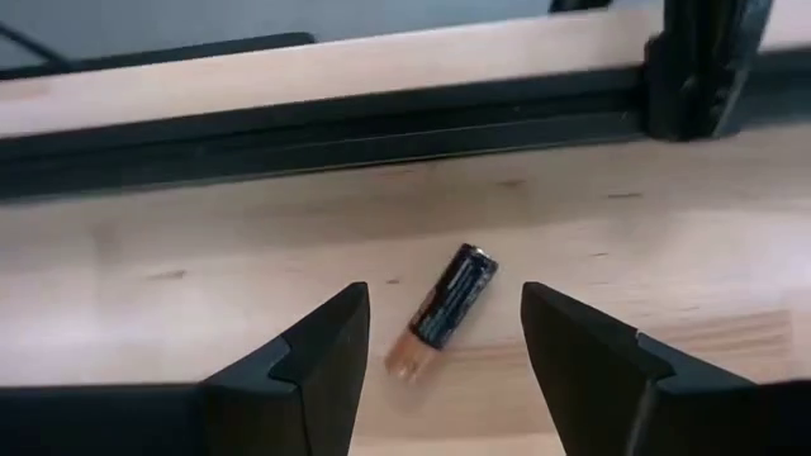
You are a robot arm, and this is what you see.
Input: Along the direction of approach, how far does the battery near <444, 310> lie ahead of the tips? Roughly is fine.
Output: 2 cm
